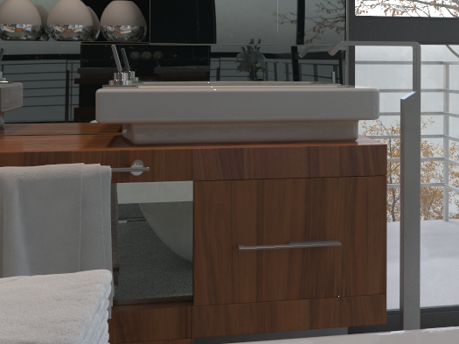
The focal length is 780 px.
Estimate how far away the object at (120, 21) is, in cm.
245.9
